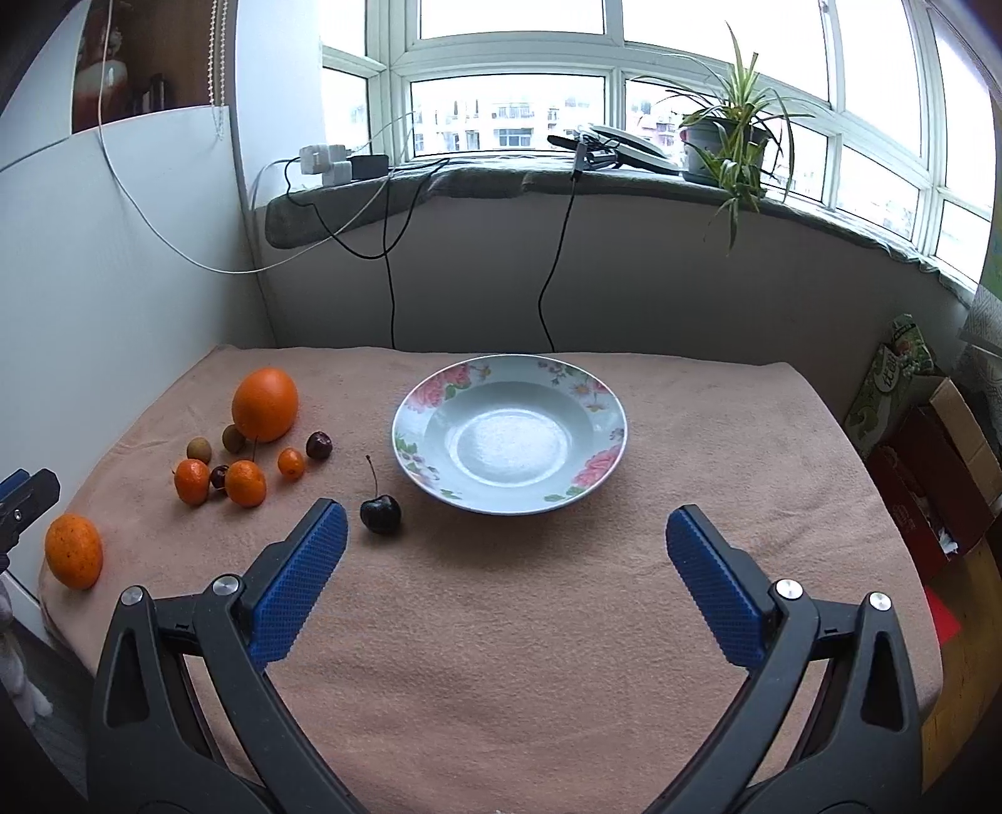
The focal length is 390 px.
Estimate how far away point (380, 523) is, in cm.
23.7
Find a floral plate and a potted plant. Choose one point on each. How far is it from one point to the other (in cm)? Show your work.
Floral plate: at (509, 433), depth ≈ 31.9 cm
Potted plant: at (725, 136), depth ≈ 33.0 cm
Difference in the image plane ≈ 43.3 cm
Depth difference = 33.0 - 31.9 = 1.1 cm
Total distance = √(difference in the image plane² + depth difference²) = √(43.3² + 1.1²) = 43.3 cm
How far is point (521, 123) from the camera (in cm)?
103.3
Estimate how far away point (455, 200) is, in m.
0.465
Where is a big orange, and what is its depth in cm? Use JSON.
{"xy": [266, 399], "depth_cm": 30.0}
